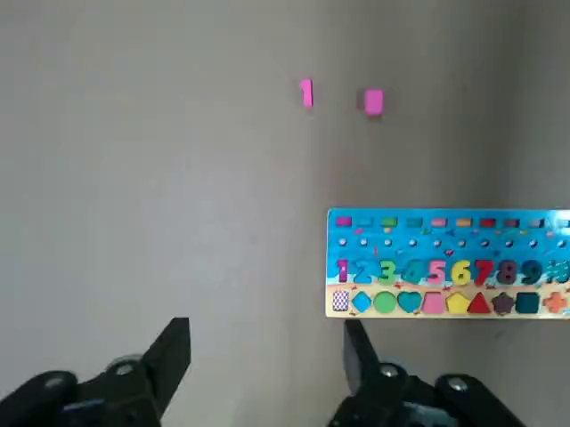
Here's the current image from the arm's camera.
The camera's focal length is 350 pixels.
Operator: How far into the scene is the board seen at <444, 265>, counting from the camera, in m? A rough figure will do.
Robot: Approximately 0.54 m
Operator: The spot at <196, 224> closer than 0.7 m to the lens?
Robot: Yes
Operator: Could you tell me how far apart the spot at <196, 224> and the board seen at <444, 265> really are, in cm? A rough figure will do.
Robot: Approximately 40 cm
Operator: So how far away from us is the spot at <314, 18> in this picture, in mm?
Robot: Approximately 490 mm
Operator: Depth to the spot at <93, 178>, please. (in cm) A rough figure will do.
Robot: Approximately 53 cm
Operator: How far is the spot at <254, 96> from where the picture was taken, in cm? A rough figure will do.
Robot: Approximately 51 cm
